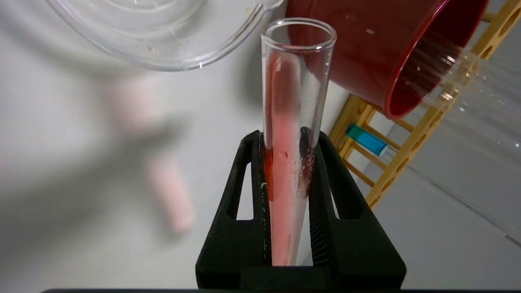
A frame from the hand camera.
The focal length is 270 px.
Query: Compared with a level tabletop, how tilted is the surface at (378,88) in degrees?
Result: 84
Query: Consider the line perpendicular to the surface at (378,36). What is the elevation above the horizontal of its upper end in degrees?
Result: 6
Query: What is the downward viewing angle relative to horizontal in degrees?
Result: 32
